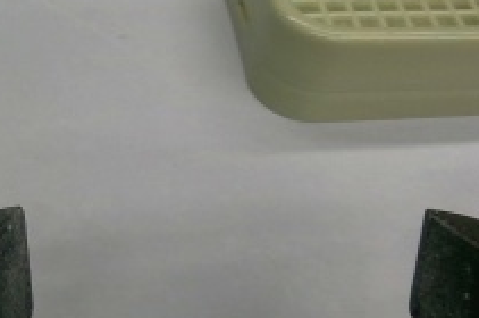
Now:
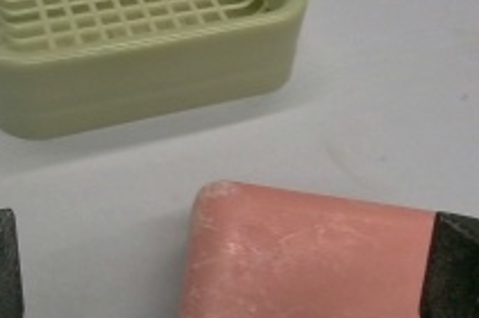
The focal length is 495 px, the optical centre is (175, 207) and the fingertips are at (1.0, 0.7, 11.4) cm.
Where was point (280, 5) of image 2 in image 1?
out of view
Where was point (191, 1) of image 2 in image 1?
out of view
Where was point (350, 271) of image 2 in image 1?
out of view
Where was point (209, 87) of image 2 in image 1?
out of view
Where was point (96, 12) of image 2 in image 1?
out of view
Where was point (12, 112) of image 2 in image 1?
[289, 87]
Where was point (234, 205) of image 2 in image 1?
out of view
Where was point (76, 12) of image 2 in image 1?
out of view
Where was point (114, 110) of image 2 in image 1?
[391, 103]
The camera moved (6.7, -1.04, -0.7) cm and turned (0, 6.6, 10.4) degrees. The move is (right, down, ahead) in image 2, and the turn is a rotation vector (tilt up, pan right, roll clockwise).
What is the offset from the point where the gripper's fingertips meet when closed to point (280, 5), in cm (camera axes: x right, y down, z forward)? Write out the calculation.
In image 1: out of view, so can't triangulate
Estimated depth ≈ 18.5 cm
Right of the camera = (x - centre x) × depth / focal length = (280 - 175) × 18.5 / 495 = 3.9 cm
Down from the camera = (y - centre y) × depth / focal length = (5 - 207) × 18.5 / 495 = -7.5 cm
Offset = (right, down, depth) - fingertips = (3.9, -7.5, 18.5) - (1.0, 0.7, 11.4) = (2.9, -8.2, 7.1) cm
Between the fingers? no
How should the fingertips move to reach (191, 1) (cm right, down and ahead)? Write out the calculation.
In image 1: out of view, so can't triangulate
Estimated depth ≈ 20.0 cm
Right of the camera = (x - centre x) × depth / focal length = (191 - 175) × 20.0 / 495 = 0.6 cm
Down from the camera = (y - centre y) × depth / focal length = (1 - 207) × 20.0 / 495 = -8.3 cm
Offset = (right, down, depth) - fingertips = (0.6, -8.3, 20.0) - (1.0, 0.7, 11.4) = (-0.4, -9.0, 8.6) cm
Between the fingers? no
